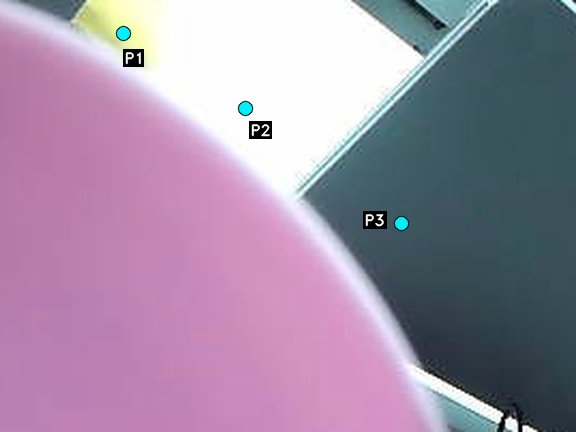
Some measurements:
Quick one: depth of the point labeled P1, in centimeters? 86.9 cm.
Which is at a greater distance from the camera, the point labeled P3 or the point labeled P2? The point labeled P2.
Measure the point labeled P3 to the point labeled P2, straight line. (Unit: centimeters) 32.5 cm.
